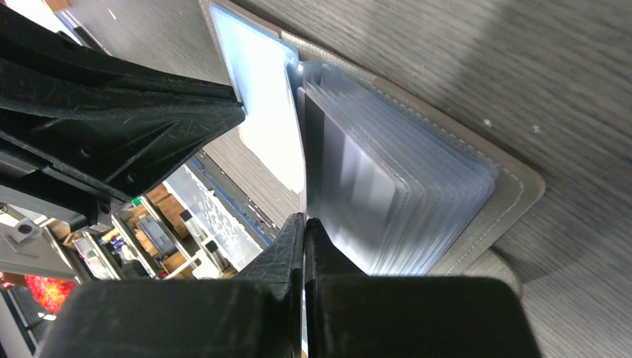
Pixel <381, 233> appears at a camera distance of 110 millimeters.
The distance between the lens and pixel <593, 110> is 67 millimeters.
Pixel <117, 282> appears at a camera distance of 34 millimeters.
